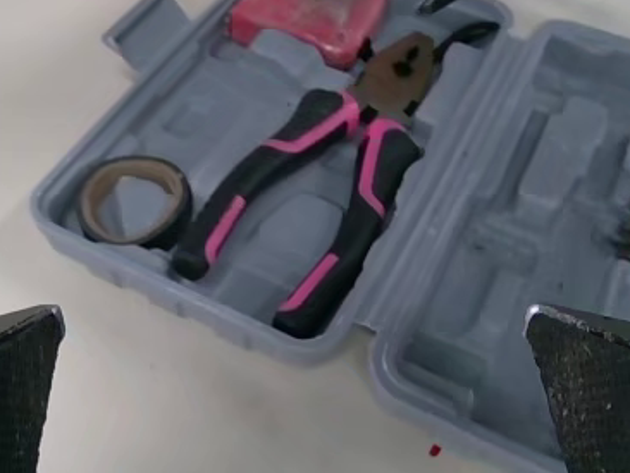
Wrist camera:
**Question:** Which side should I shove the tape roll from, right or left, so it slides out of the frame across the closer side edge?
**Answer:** right

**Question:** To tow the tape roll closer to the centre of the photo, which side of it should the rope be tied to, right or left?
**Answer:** right

